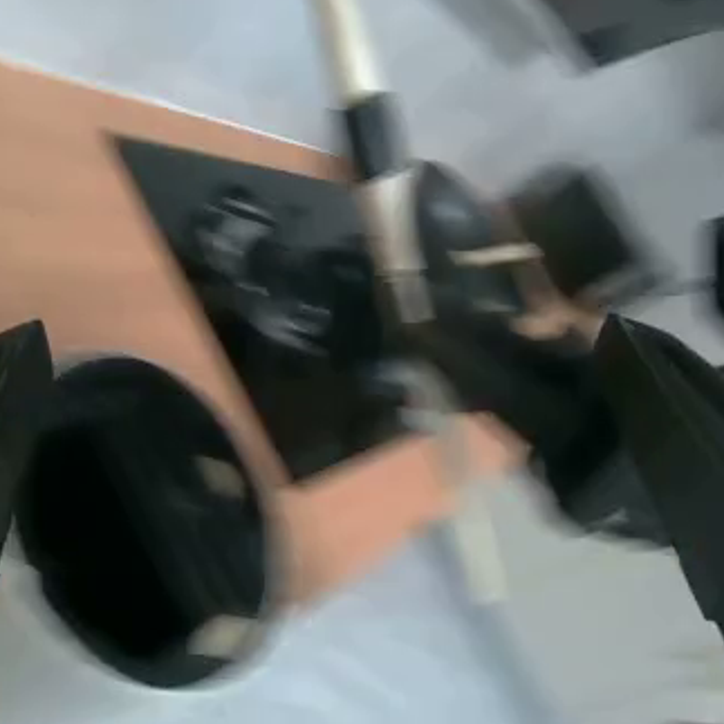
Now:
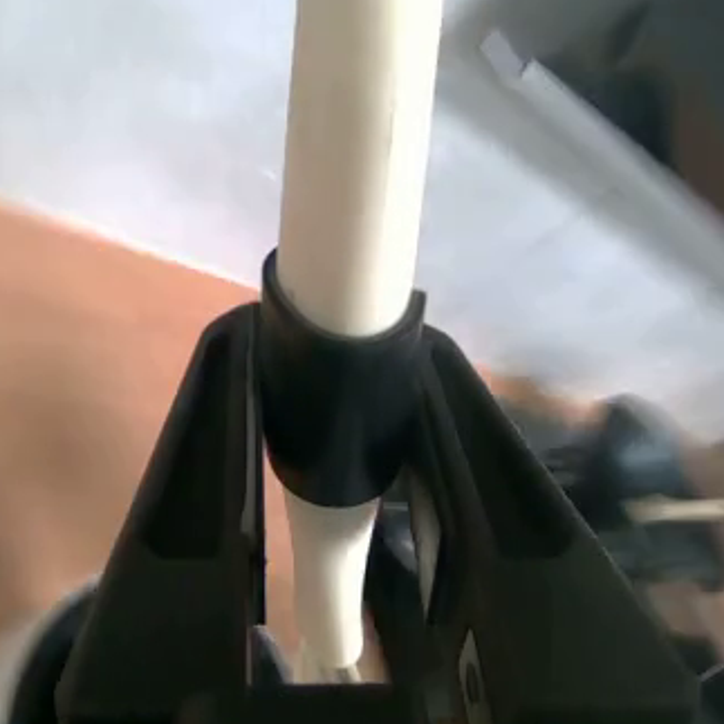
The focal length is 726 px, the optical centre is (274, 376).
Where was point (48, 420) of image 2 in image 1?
out of view
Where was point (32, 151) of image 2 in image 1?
out of view
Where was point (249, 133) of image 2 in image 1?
out of view
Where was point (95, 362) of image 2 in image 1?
out of view
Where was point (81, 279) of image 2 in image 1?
out of view
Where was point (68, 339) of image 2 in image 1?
out of view
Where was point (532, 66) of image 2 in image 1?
out of view
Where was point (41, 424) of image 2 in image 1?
out of view
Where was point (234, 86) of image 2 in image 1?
out of view
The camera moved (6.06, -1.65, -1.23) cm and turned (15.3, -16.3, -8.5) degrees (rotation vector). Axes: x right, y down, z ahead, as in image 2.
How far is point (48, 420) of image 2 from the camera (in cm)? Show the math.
Match in image 1: out of view, so can't triangulate
Depth by eye ≈ 54.6 cm
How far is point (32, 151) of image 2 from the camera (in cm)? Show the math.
Match in image 1: out of view, so can't triangulate
Depth by eye ≈ 62.2 cm
